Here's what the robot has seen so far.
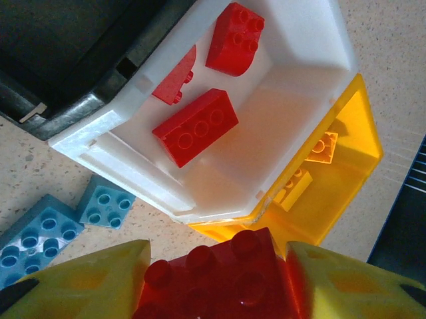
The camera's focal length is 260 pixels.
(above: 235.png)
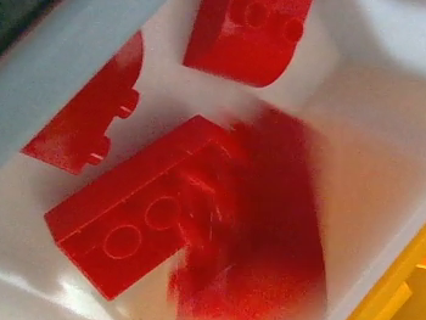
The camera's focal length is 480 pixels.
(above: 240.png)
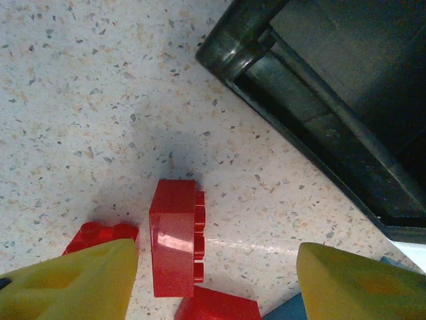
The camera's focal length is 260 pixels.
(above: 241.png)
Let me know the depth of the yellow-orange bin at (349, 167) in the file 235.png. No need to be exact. 28 cm
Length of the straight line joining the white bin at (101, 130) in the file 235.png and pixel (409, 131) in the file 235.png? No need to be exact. 54 cm
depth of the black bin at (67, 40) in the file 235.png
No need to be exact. 16 cm
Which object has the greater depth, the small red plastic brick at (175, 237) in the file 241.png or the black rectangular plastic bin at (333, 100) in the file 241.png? the small red plastic brick
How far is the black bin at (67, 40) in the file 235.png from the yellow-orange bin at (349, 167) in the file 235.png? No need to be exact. 28 cm
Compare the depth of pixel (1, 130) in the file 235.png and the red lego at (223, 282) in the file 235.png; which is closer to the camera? the red lego at (223, 282) in the file 235.png
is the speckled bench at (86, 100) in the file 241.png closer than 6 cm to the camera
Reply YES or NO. NO
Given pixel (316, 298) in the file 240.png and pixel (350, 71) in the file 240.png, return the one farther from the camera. pixel (350, 71) in the file 240.png
